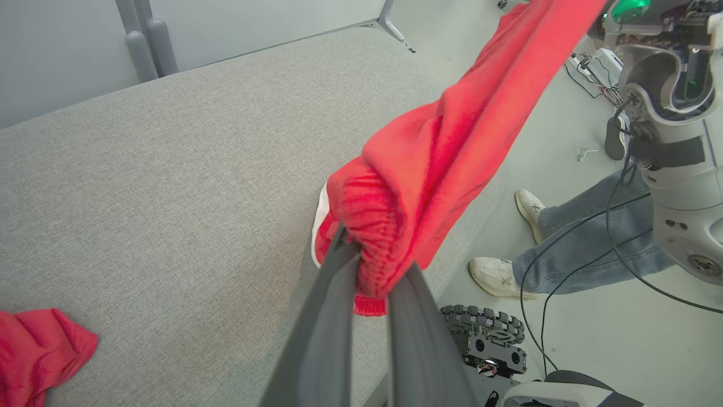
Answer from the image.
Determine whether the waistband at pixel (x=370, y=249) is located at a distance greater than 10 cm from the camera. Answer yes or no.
no

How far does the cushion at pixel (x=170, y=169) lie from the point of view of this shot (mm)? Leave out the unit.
306

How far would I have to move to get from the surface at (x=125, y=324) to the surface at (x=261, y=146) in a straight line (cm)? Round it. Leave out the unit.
23

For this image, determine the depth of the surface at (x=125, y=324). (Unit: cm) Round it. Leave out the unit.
24

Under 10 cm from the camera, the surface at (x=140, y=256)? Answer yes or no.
no

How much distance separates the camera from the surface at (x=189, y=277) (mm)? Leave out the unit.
269

